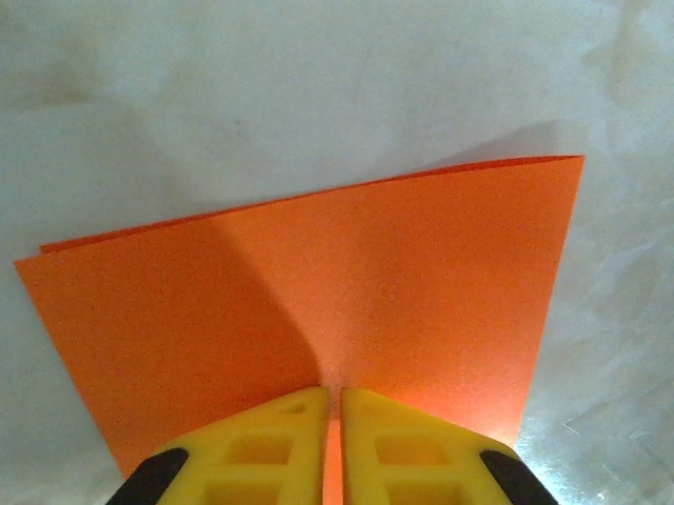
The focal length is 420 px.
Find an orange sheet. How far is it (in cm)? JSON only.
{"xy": [403, 288], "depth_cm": 8.5}
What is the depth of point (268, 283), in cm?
7.3
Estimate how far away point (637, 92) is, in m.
0.089
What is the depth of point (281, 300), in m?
0.075
